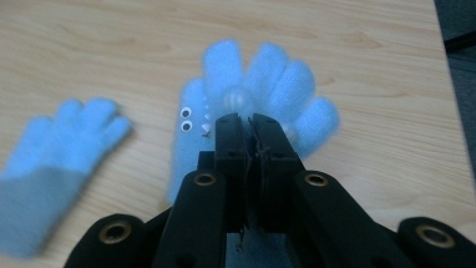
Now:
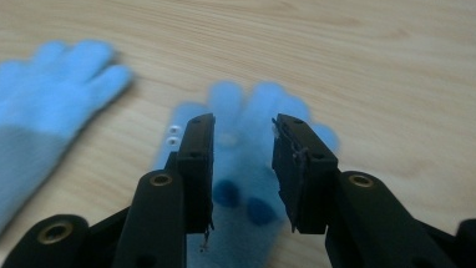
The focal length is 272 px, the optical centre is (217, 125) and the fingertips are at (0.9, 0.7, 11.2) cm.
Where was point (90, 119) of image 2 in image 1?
[102, 158]
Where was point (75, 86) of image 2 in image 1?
[90, 134]
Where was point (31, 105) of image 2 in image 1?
[60, 149]
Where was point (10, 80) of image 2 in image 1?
[41, 131]
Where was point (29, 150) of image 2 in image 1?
[61, 182]
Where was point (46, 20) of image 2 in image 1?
[64, 83]
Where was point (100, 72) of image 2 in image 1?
[108, 122]
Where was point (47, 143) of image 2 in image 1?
[74, 177]
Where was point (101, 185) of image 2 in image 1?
[115, 206]
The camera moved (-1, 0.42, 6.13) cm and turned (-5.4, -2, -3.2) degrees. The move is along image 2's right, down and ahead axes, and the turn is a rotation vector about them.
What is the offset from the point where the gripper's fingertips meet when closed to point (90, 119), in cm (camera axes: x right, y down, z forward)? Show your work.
In image 1: (102, 158)
Lens distortion: small
Without the rotation = (102, 158) rotated by (5.4, 2, 3.2) degrees = (113, 126)
Disparity in x = 113 − 90 = 23 px
Pixels from centre = 113 − 217 = -104 px
Depth = (focal length × move right − pixels from centre × move ahead) ÷ disparity = (272 × (-1) − (-104) × 6.13) ÷ 23 = (-272 − (-637.52)) ÷ 23 = 365.52 ÷ 23 = 15.9 cm
Right of the camera = (x − centre x) × depth ÷ focal length = (90 − 217) × 15.9 ÷ 272 = -7.4 cm
Down from the camera = (y − centre y) × depth ÷ focal length = (119 − 125) × 15.9 ÷ 272 = -0.4 cm
Offset = (right, down, depth) − fingertips = (-7.4, -0.4, 15.9) − (0.9, 0.7, 11.2) = (-8.3, -1.1, 4.7) cm
If I closed now, would that point be between the fingertips? no
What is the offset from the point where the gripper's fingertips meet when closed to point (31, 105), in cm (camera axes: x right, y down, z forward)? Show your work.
In image 1: (60, 149)
Lens distortion: small
Without the rotation = (60, 149) rotated by (5.4, 2, 3.2) degrees = (72, 115)
Disparity in x = 72 − 31 = 41 px
Pixels from centre = 72 − 217 = -145 px
Depth = (focal length × move right − pixels from centre × move ahead) ÷ disparity = (272 × (-1) − (-145) × 6.13) ÷ 41 = (-272 − (-888.85)) ÷ 41 = 616.85 ÷ 41 = 15.0 cm
Right of the camera = (x − centre x) × depth ÷ focal length = (31 − 217) × 15.0 ÷ 272 = -10.3 cm
Down from the camera = (y − centre y) × depth ÷ focal length = (105 − 125) × 15.0 ÷ 272 = -1.1 cm
Offset = (right, down, depth) − fingertips = (-10.3, -1.1, 15.0) − (0.9, 0.7, 11.2) = (-11.2, -1.8, 3.8) cm
If I closed now, would that point be between the fingertips? no
